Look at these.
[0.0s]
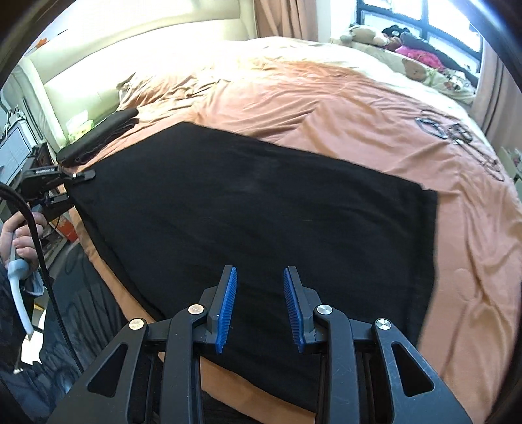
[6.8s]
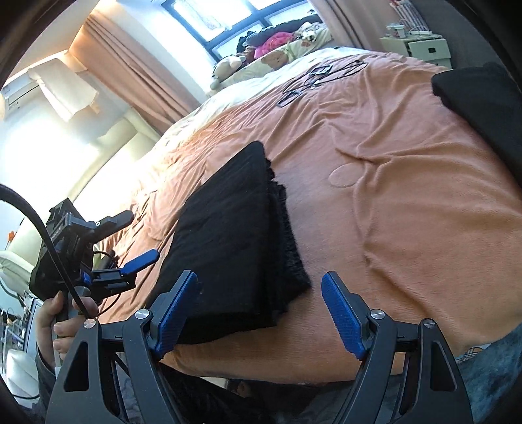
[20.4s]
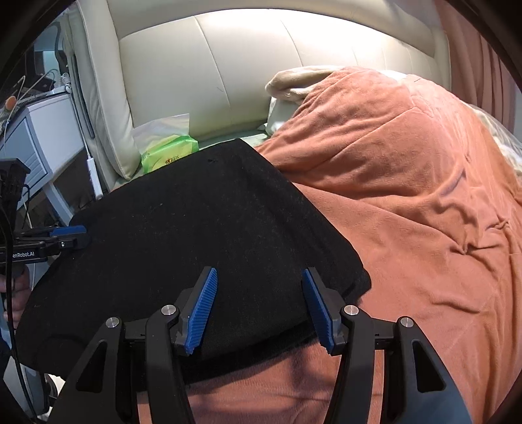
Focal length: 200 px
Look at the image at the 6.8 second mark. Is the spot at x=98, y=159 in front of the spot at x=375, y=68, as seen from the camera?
nope
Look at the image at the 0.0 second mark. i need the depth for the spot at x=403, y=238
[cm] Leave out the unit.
19.7
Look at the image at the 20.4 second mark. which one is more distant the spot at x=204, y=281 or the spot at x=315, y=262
spot at x=315, y=262
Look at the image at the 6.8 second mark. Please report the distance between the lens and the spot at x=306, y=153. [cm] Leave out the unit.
36.7
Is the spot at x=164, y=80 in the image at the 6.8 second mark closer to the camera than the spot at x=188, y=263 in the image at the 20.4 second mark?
nope
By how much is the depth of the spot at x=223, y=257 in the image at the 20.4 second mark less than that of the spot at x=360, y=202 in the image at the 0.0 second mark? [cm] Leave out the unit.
8.9
